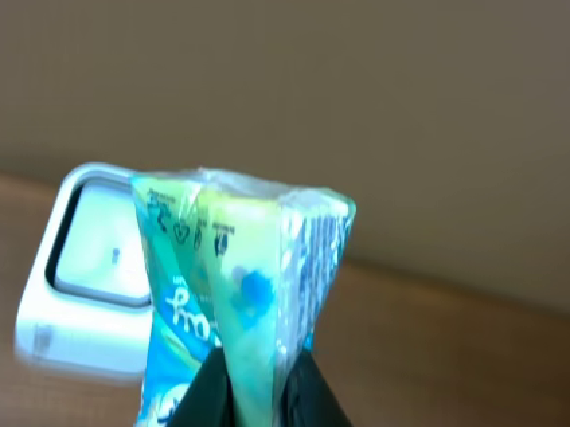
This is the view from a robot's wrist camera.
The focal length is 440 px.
How much distance separates the camera from the spot at [245, 98], in inches?

12.2 inches.

How far into the scene is the spot at [58, 70], counting from the camera, in inches?

11.4 inches.

Would the spot at [399, 404] be farther from the viewpoint than the spot at [527, 313]?

No.

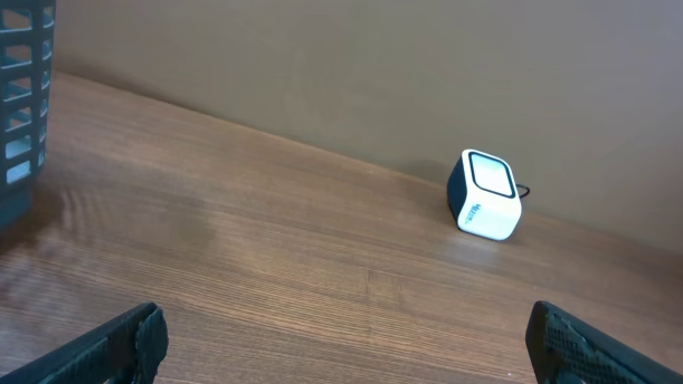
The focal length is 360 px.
How much distance separates the camera from the spot at [144, 195], in inches?

14.9 inches.

How far into the scene is the spot at [559, 371], counting from the camera, in inches?

3.2 inches.

Would the spot at [228, 374] be farther from the viewpoint than the spot at [176, 78]?

No.

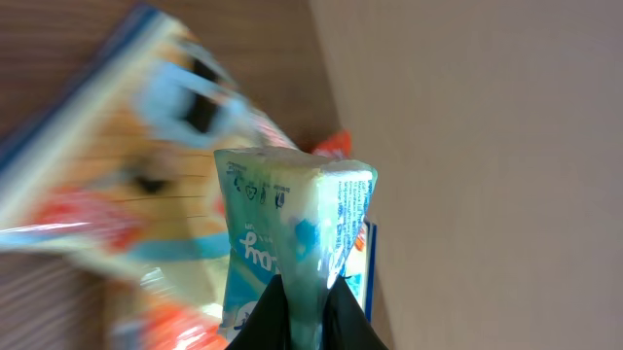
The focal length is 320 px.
How much distance separates the camera from the spot at [371, 120], in inches?

14.8 inches.

How far into the scene is the spot at [323, 329], counting from the camera, in inches?

3.0 inches.

Would the spot at [116, 82] be farther from the viewpoint than the spot at [385, 226]?

No.

